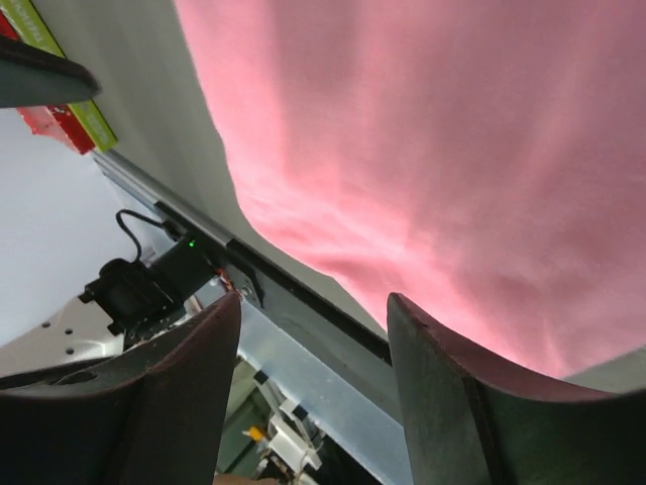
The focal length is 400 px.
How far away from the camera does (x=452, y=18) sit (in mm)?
104

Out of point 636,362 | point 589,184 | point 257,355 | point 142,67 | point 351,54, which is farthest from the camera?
point 257,355

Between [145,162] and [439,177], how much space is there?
0.412 m

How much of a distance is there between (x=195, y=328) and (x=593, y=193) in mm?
115

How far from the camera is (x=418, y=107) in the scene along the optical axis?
12.5cm

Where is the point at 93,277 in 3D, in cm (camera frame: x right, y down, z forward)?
(-45.2, 6.2, 77.2)

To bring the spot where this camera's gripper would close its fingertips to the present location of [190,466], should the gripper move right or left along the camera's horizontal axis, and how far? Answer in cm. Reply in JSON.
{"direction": "left", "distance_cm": 2.7}

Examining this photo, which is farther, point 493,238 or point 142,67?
point 142,67

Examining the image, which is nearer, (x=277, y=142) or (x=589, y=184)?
(x=589, y=184)

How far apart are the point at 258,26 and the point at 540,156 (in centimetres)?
11.1

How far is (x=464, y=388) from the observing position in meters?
0.072

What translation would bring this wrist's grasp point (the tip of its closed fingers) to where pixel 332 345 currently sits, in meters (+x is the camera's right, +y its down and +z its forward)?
(0.014, 0.083, 0.264)

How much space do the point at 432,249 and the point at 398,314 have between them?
0.150 ft

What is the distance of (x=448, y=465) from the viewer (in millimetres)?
81

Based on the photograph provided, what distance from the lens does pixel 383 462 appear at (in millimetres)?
625

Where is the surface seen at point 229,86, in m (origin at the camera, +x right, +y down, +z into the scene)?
(-0.042, -0.072, 0.178)

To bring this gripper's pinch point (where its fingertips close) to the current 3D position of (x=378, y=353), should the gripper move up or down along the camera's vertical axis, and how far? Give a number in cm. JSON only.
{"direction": "down", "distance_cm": 7.6}

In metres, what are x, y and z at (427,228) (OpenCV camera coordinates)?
(0.042, -0.007, 0.159)

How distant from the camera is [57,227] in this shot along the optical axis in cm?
67.2

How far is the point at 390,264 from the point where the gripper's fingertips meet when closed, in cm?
5.2

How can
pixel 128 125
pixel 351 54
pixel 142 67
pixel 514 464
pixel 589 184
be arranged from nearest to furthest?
pixel 514 464 < pixel 589 184 < pixel 351 54 < pixel 142 67 < pixel 128 125

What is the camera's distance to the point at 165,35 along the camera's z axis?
0.243 metres

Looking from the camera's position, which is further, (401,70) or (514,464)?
(401,70)

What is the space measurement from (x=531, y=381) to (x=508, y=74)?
3.08 inches

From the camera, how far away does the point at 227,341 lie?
0.412 feet

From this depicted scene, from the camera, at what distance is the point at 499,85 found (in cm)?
10.7

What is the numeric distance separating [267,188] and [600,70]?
0.146 meters
